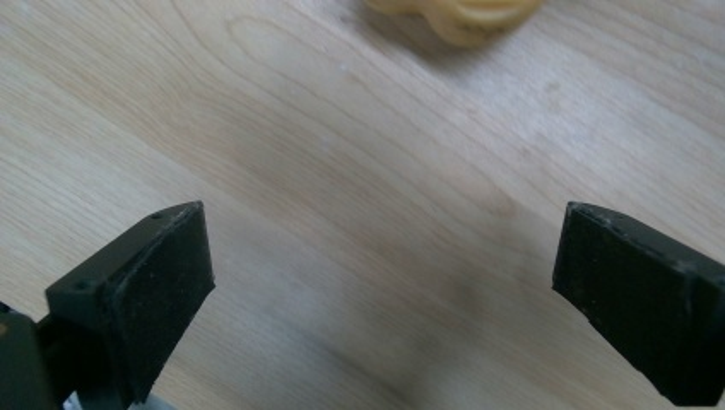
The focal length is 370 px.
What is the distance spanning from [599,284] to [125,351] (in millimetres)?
89

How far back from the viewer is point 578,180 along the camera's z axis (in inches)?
4.39

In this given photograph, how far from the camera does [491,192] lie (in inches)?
4.49

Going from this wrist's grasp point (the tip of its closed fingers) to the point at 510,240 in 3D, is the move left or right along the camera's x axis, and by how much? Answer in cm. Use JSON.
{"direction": "right", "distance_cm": 3.8}

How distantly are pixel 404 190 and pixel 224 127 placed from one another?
0.06 meters

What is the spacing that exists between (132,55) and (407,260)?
109mm

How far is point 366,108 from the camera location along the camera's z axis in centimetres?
11.3

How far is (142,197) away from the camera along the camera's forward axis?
0.12 metres

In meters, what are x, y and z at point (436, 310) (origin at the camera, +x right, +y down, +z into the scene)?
(0.025, 0.035, 0.122)

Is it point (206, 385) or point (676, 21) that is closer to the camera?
point (676, 21)

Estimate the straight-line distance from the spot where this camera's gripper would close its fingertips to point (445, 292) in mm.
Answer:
30

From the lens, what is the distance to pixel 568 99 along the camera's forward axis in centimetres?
10.8

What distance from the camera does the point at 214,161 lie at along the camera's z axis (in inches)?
4.73

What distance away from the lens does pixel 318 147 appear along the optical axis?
0.12m

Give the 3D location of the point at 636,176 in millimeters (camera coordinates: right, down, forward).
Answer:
(82, -8, 110)

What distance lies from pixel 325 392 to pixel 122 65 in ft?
0.42

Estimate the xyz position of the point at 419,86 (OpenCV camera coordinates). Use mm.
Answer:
(17, -35, 111)

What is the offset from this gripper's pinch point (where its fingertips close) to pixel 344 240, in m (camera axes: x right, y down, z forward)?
(-0.014, 0.005, 0.008)

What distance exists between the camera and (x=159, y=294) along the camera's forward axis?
0.07 m

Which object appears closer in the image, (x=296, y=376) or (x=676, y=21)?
(x=676, y=21)

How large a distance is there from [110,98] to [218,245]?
0.06 m

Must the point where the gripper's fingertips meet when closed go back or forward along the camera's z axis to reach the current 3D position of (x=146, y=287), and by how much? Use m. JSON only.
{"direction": "back", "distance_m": 0.047}

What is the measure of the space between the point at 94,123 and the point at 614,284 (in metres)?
0.15

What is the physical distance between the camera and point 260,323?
128 millimetres
